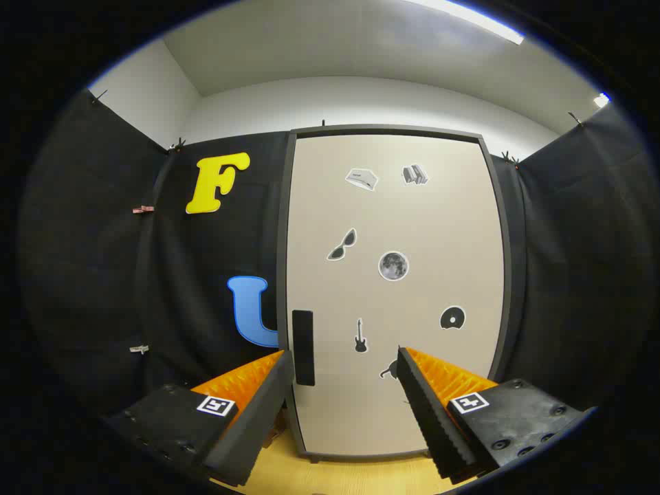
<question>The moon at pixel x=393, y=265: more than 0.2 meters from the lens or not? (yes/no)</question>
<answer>Yes</answer>
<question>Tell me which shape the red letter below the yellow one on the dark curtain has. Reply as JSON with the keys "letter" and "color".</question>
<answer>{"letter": "U", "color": "blue, not red"}</answer>
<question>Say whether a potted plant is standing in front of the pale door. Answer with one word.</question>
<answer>No</answer>
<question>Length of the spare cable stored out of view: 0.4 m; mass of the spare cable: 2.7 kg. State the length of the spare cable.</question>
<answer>0.4 m</answer>
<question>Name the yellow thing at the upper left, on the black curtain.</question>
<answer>A letter F</answer>
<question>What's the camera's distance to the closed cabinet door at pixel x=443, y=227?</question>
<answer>Around 0.320 meters.</answer>
